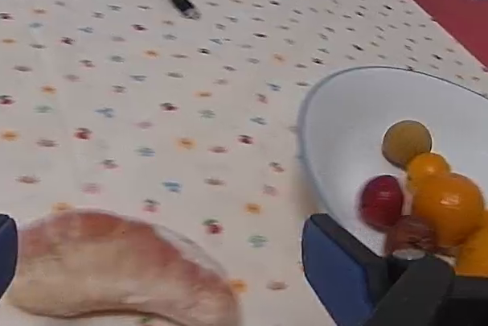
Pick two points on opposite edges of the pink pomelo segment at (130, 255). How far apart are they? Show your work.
True size: about 3.6 cm
Edge pixels: (122, 316), (136, 220)
Size in pixels = sqrt((136 - 122)^2 + (316 - 220)^2) = 97 px
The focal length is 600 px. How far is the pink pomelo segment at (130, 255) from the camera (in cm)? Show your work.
Depth = focal length * true size / size in pixels = 600 * 3.6 / 97 = 22.3 cm
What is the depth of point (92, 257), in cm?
20.5
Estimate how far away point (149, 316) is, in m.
0.209
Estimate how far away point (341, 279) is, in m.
0.117
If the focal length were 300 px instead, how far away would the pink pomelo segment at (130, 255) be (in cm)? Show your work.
Depth = focal length * true size / size in pixels = 300 * 3.6 / 97 = 11.1 cm
